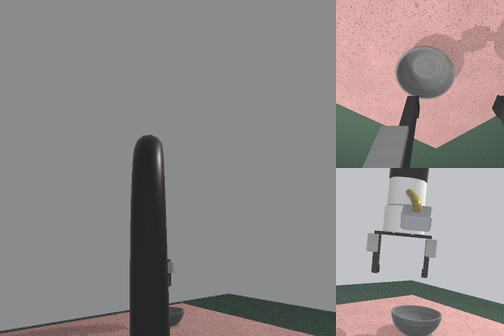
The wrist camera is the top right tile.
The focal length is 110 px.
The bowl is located five inches from the end effector's fingertips.
